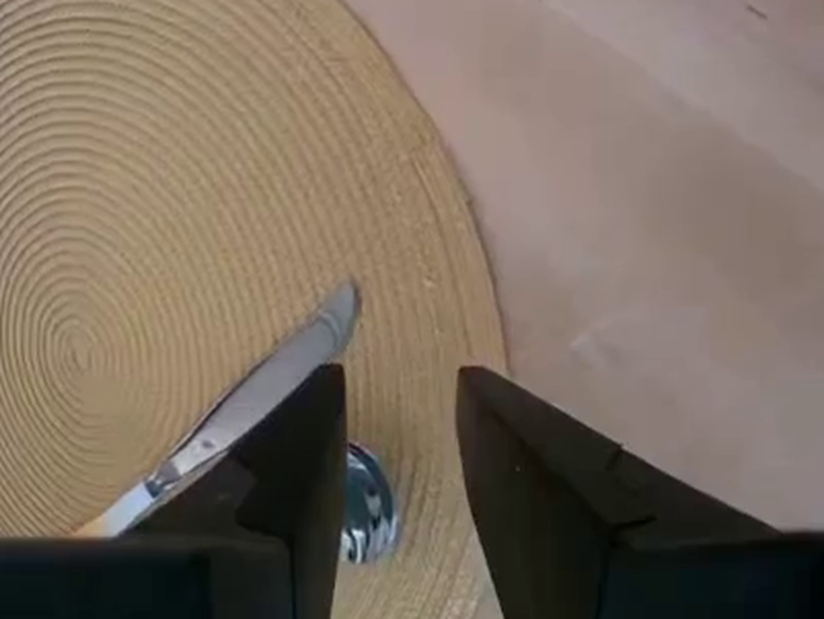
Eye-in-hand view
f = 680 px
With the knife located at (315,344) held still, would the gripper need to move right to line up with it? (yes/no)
no
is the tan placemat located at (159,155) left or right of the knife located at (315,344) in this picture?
left
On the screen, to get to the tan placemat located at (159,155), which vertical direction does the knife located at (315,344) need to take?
up
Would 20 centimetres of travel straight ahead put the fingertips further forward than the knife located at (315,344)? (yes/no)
yes
